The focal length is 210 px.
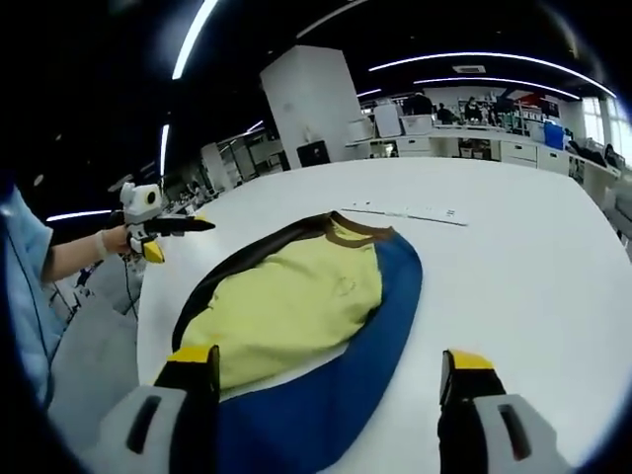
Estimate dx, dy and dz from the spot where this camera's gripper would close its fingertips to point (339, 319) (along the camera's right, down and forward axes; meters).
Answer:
(0.001, 0.015, 0.083)

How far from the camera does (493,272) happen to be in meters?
0.202

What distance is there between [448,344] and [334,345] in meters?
0.109

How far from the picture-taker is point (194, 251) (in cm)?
58.7

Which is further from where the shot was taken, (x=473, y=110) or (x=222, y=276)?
(x=473, y=110)

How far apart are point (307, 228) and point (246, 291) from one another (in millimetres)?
189

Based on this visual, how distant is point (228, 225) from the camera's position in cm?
69.5

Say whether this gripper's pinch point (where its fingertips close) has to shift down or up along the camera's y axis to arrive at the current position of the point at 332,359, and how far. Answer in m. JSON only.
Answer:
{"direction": "down", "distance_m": 0.046}

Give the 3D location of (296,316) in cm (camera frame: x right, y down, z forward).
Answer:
(-3.6, 7.5, 23.6)

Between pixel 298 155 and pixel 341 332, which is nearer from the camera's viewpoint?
pixel 341 332

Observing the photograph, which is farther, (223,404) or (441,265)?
(441,265)

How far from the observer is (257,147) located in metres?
5.080

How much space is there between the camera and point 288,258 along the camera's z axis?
35.7cm

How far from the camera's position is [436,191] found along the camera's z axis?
451mm

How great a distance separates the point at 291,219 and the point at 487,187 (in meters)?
0.530

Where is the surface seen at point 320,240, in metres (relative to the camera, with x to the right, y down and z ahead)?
(-0.012, -0.022, 0.384)

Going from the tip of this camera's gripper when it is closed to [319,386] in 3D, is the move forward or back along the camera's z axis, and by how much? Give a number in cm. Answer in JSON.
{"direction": "forward", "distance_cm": 2.8}

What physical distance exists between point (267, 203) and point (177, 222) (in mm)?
467

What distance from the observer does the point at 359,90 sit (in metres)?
4.407

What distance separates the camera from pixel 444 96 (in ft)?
12.463

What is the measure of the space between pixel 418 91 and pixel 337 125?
415.0 cm

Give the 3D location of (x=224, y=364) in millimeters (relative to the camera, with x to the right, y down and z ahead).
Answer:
(-100, 110, 165)

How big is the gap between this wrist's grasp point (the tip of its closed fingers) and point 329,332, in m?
0.074

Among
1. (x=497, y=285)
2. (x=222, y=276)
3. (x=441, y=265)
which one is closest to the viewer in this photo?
(x=497, y=285)

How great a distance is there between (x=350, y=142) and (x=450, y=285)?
9.001 feet

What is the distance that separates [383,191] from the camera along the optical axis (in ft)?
1.758

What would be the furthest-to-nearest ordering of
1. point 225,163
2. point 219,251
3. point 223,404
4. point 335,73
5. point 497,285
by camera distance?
1. point 225,163
2. point 335,73
3. point 219,251
4. point 497,285
5. point 223,404
